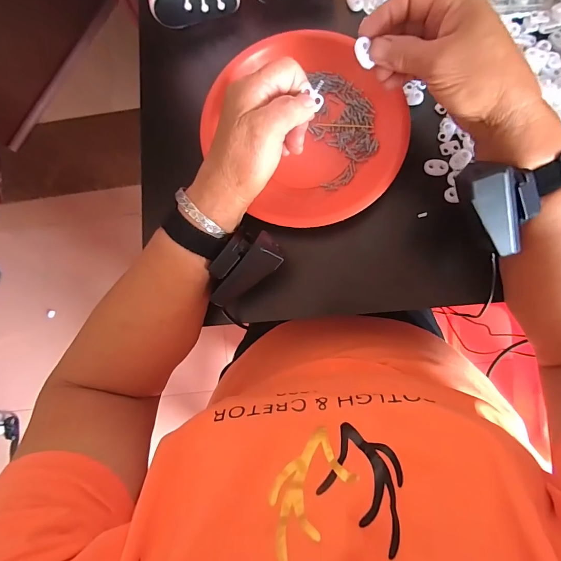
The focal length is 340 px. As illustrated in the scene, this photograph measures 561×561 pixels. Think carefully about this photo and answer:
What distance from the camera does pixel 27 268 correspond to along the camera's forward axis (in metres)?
1.281

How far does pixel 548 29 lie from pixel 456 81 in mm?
210

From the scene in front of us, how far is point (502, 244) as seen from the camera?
245mm

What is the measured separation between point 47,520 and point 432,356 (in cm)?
33.4

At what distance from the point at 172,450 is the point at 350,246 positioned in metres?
0.260

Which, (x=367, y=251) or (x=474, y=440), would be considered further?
(x=367, y=251)

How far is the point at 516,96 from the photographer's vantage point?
215 mm

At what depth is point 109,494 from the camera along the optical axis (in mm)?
224

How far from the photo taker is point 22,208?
48.41 inches

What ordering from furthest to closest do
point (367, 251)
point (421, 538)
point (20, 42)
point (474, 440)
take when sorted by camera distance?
point (20, 42), point (367, 251), point (474, 440), point (421, 538)

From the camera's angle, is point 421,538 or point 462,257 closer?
point 421,538

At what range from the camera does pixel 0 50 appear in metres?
1.088

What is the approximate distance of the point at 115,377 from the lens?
29.3 centimetres

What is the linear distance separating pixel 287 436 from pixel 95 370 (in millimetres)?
164

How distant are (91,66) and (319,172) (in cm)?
143.3

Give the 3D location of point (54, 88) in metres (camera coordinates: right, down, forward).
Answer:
(-0.827, -0.709, 1.279)

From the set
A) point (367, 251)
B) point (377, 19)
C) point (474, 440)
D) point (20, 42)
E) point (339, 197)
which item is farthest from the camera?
point (20, 42)

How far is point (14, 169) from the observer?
1.205 meters

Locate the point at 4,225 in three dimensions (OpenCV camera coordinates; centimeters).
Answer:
(-97.2, -19.5, 125.4)

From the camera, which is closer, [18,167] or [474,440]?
[474,440]

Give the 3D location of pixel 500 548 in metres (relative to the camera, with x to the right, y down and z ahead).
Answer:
(0.104, 0.126, 0.160)

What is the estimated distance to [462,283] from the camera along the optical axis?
36.1 cm
